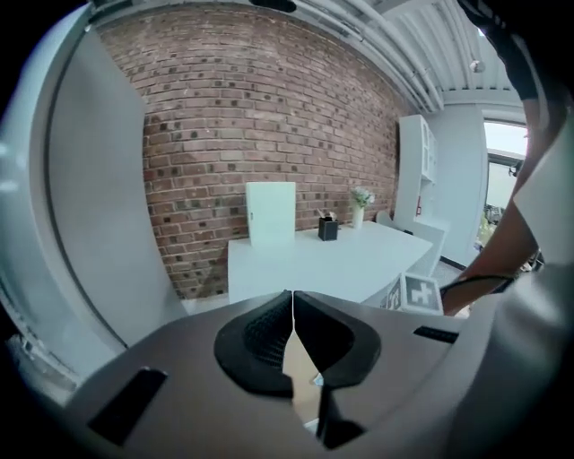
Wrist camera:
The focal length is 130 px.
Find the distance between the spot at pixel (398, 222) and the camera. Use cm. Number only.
134.1

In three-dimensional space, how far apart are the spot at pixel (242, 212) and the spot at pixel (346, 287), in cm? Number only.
61.7

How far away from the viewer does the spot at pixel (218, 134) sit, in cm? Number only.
55.0

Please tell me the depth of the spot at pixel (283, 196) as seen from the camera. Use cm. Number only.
66.8

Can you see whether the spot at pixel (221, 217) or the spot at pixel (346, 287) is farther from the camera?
spot at pixel (221, 217)

